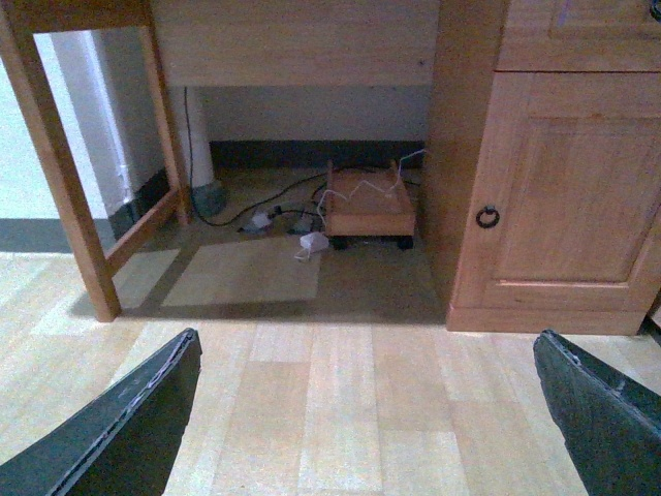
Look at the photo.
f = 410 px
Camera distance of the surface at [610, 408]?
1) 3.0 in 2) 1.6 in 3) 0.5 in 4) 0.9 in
1)
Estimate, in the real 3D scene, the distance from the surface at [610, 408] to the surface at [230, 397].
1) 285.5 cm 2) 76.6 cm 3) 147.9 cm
2)
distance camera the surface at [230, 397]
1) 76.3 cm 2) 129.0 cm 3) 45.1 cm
1)
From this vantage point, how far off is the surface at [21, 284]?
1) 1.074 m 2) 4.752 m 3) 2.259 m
1)
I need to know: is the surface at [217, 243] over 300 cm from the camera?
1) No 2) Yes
1)
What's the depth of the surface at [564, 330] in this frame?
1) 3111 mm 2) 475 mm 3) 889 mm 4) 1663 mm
3)
